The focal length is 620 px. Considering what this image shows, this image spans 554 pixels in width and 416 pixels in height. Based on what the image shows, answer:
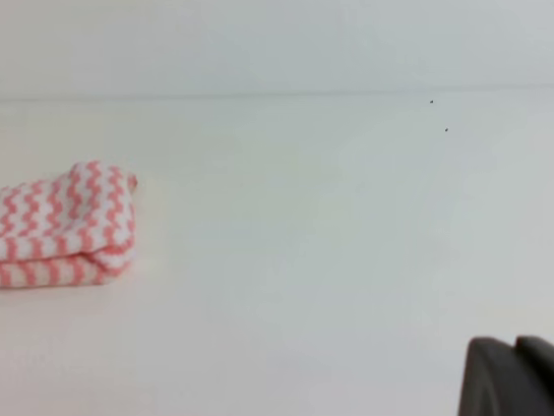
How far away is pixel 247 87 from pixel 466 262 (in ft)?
0.878

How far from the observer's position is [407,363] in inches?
12.74

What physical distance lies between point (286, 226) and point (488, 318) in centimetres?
13.8

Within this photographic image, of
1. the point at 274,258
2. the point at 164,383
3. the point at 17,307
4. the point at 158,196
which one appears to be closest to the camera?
the point at 164,383

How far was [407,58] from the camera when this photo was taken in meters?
0.564

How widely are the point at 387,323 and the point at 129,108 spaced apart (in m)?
0.315

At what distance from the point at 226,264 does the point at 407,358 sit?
0.397 feet

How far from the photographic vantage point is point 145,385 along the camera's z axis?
0.303 meters

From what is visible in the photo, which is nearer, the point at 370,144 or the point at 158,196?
the point at 158,196

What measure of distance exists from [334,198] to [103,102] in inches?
9.48

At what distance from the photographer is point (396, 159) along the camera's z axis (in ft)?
1.609

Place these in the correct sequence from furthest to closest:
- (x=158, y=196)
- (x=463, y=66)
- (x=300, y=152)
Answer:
(x=463, y=66) → (x=300, y=152) → (x=158, y=196)

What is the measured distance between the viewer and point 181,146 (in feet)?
1.616

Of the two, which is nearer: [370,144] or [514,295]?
[514,295]

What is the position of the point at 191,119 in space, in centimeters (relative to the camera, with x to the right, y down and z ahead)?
(-7.3, -7.6, 53.1)

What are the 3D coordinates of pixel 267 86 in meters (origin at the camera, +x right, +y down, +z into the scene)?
(-0.008, -0.110, 0.566)

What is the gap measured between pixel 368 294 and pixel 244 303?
0.073 meters

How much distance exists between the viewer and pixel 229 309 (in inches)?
13.71

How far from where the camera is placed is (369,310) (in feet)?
1.160

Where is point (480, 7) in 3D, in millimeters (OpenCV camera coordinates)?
(173, -171, 543)

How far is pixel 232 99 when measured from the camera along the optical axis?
1.858ft

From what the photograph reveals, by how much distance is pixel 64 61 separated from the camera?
0.531 meters
